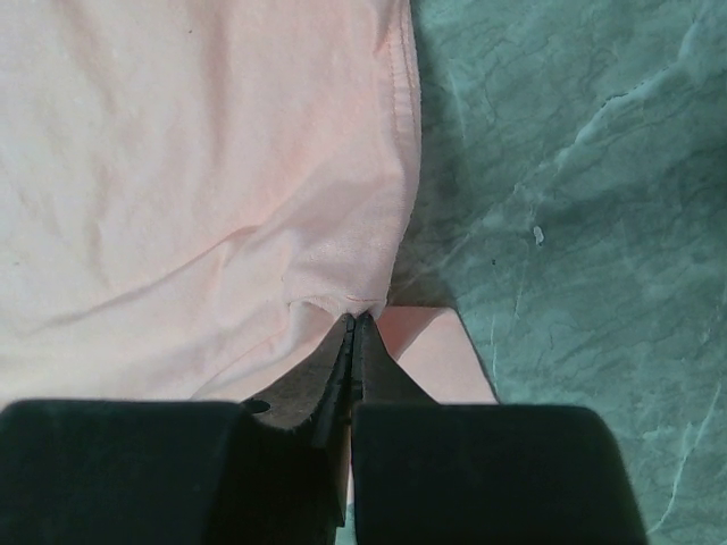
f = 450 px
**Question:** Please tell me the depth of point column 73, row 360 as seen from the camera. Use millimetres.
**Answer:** about 266 millimetres

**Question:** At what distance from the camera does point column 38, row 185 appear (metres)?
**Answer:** about 0.233 metres

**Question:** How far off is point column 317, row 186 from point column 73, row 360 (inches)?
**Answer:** about 7.6 inches

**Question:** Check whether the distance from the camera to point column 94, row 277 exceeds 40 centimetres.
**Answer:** no

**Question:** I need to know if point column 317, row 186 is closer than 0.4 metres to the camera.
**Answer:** yes

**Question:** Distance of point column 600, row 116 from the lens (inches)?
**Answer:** about 6.5 inches

